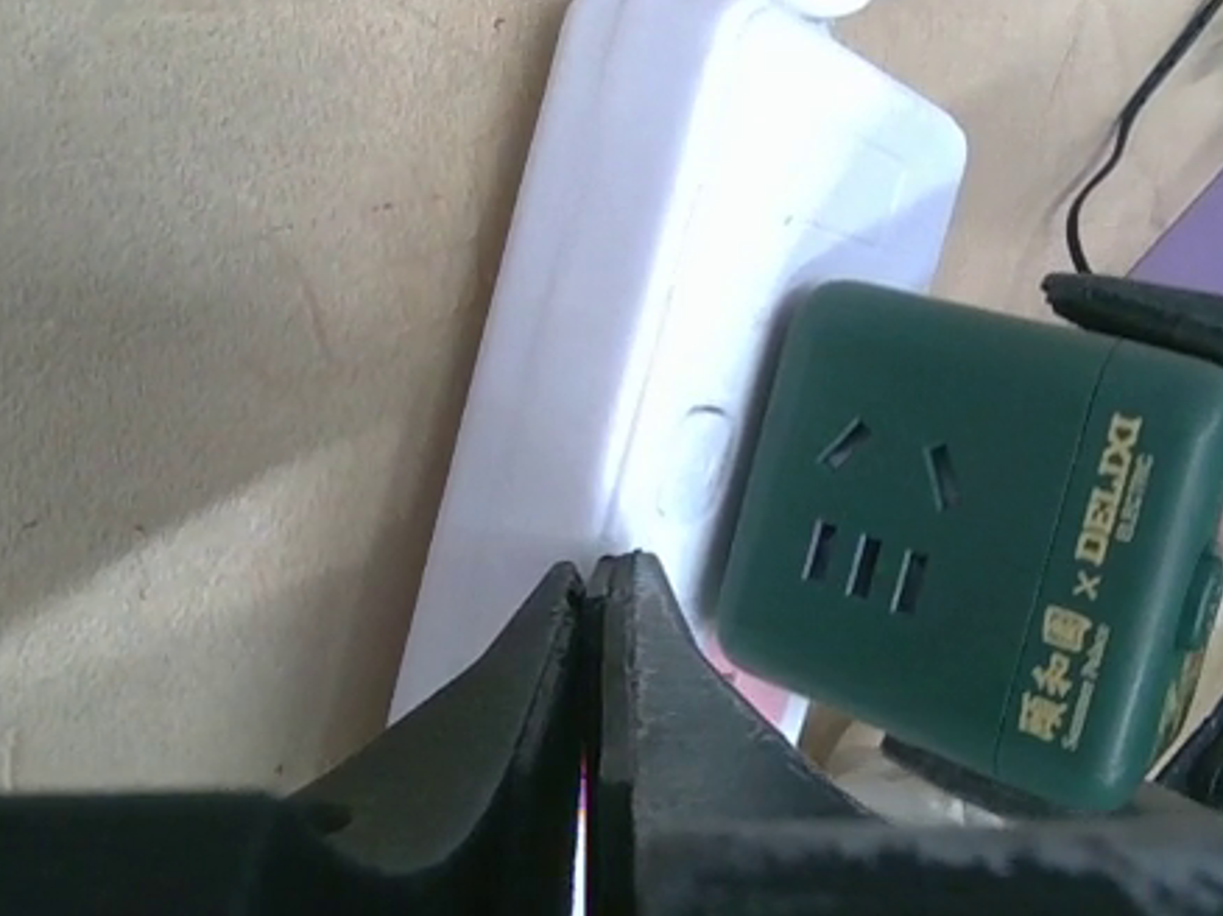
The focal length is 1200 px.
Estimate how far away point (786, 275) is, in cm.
16.2
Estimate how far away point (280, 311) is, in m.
0.15
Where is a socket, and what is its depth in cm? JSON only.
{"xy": [671, 255], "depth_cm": 14.7}
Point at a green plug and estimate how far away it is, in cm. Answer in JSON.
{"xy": [978, 532], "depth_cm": 14.5}
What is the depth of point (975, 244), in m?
0.27
